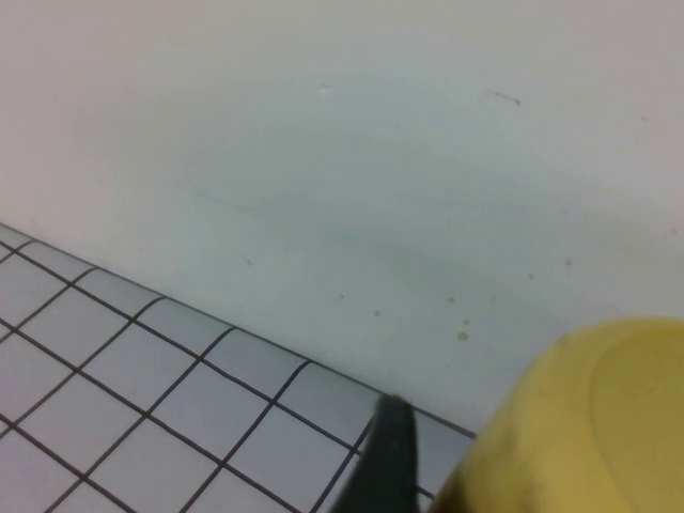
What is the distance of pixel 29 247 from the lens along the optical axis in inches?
14.54

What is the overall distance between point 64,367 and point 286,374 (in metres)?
0.104

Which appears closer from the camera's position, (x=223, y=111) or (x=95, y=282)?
(x=223, y=111)

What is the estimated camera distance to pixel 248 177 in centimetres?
25.7

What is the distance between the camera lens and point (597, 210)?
187mm

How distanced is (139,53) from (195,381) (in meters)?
0.144

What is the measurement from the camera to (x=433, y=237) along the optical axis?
226mm

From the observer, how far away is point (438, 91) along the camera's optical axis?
191 mm

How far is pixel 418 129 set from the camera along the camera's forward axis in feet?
0.662

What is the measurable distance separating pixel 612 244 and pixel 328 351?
0.148m

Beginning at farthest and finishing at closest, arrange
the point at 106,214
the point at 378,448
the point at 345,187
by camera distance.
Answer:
the point at 106,214, the point at 345,187, the point at 378,448

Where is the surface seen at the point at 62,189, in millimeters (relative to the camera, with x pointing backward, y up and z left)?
(-328, 38, 136)

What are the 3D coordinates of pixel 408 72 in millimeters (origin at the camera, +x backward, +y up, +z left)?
(-192, 57, -22)

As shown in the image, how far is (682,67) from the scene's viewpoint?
0.152m

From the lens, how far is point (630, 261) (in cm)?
19.3

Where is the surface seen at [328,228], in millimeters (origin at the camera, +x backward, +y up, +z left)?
(-252, 14, 2)

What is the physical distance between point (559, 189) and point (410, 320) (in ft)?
0.301

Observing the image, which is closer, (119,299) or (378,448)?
(378,448)

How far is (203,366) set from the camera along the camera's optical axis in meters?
0.306

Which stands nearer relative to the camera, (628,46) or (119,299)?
(628,46)

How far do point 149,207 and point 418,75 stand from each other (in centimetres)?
15.9

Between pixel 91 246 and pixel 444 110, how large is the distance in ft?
0.740

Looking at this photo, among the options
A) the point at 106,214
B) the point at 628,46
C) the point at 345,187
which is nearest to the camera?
the point at 628,46
